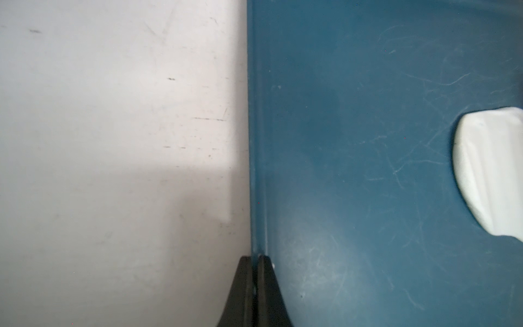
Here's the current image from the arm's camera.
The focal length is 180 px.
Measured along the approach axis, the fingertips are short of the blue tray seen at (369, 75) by 6.2 cm.
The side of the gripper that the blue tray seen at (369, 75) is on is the right.
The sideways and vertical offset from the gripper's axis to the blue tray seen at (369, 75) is 7.0 cm right and 8.0 cm up.
